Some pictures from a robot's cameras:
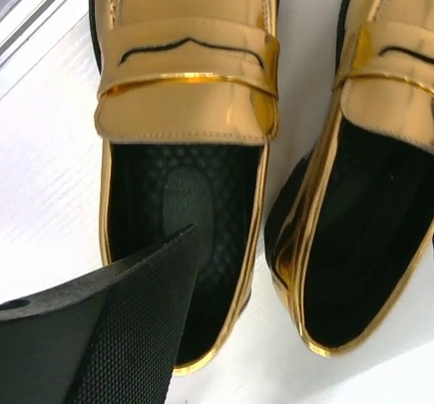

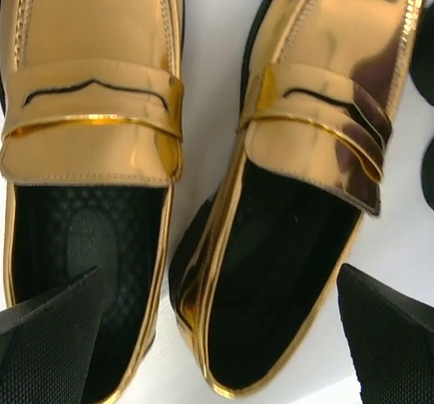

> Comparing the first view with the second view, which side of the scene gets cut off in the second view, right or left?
Left
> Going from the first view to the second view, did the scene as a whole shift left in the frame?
Yes
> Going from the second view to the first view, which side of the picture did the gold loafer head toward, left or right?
Right
